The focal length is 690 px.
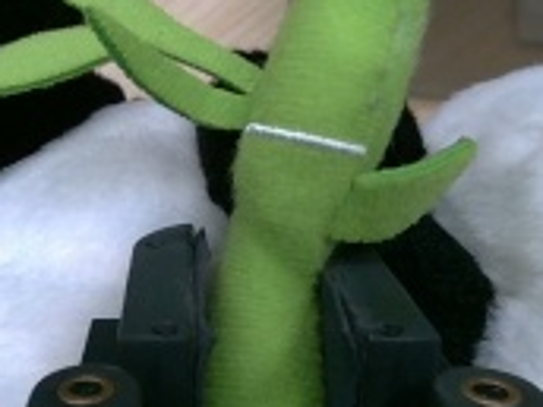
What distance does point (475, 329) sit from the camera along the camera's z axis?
0.09m

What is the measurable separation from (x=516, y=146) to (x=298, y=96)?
0.147ft

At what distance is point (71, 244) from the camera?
9.6 cm

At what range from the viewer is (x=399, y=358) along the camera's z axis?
0.07 meters

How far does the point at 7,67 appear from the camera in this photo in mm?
90

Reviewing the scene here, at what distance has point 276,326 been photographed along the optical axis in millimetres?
83

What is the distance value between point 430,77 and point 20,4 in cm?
15.9

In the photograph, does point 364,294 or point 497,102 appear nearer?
point 364,294

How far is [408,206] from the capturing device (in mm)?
82

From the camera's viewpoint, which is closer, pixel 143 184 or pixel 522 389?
pixel 522 389

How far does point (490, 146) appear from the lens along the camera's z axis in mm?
106

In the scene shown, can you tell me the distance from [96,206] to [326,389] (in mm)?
42

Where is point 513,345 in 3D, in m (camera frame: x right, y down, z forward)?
(0.029, 0.018, 0.088)

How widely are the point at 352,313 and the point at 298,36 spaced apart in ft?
0.10

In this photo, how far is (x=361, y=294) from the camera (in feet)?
0.27

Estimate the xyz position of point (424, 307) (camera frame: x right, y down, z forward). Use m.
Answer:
(0.019, 0.013, 0.090)

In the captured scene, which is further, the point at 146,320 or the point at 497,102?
the point at 497,102
